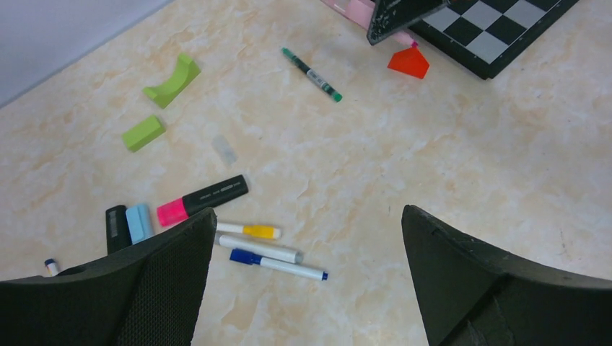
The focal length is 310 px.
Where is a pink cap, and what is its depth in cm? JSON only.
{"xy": [172, 212], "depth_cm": 34.9}
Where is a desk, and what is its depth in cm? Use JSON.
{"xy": [447, 159], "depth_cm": 35.1}
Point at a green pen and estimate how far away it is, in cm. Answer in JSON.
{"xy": [312, 74], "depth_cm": 40.6}
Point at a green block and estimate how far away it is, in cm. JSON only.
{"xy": [143, 132], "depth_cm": 39.8}
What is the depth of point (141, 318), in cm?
8.2
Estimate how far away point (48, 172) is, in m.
0.410
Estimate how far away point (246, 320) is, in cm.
31.5
